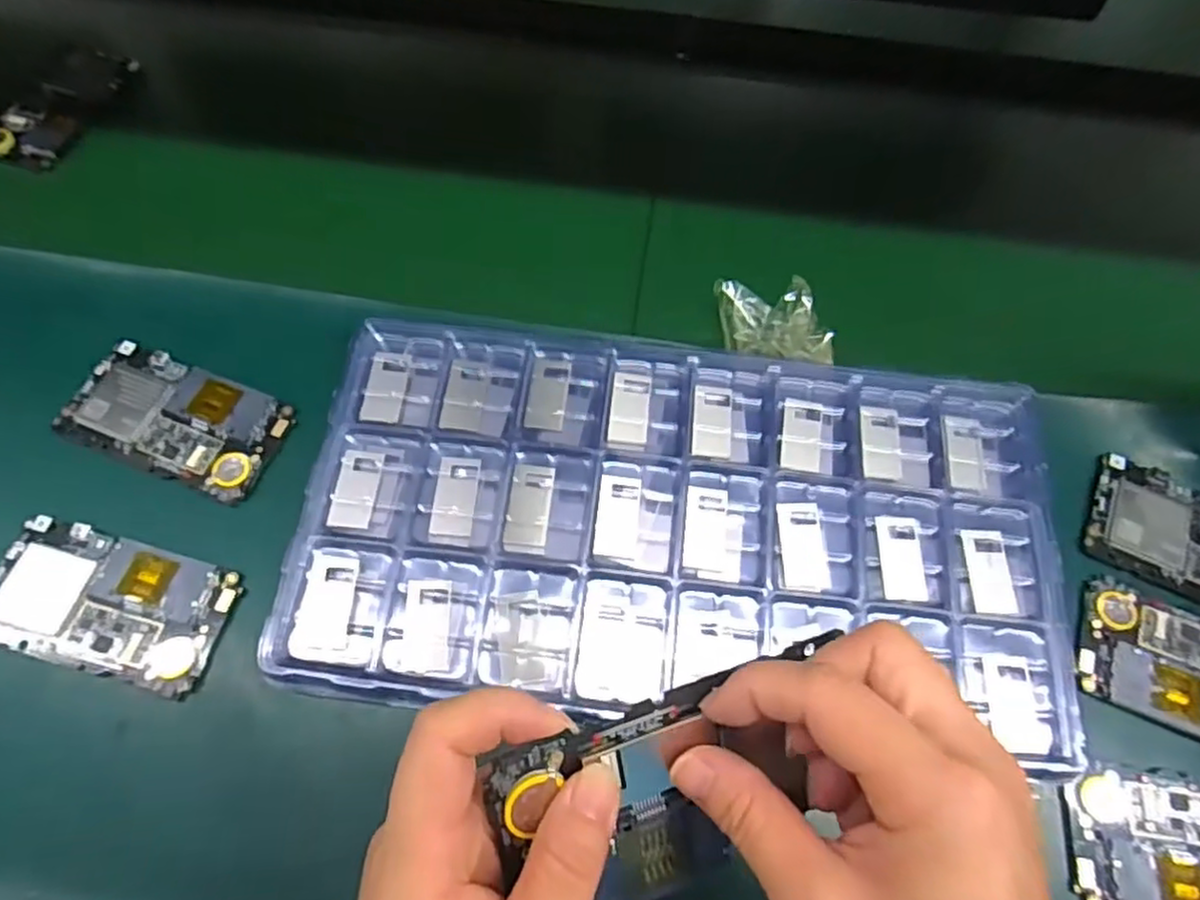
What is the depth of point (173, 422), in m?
0.396
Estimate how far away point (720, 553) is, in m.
0.354
